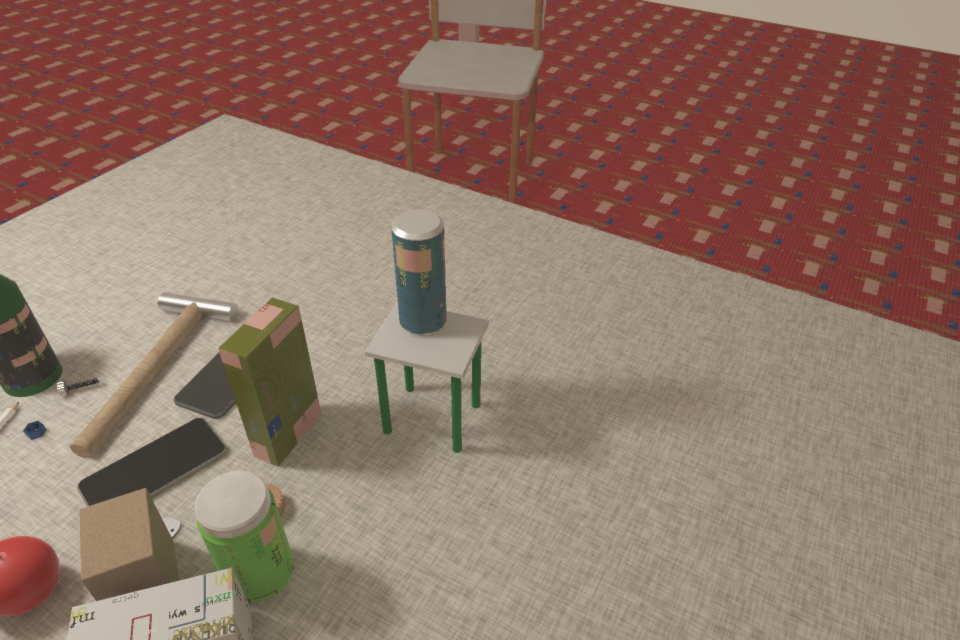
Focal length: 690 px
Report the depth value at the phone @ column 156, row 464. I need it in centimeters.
78.3
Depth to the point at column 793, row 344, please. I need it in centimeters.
96.0
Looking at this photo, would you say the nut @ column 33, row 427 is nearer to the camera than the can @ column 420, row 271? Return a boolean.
false
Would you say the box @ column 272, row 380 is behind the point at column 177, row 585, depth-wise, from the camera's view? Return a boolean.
true
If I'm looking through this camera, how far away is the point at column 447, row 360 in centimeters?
72.9
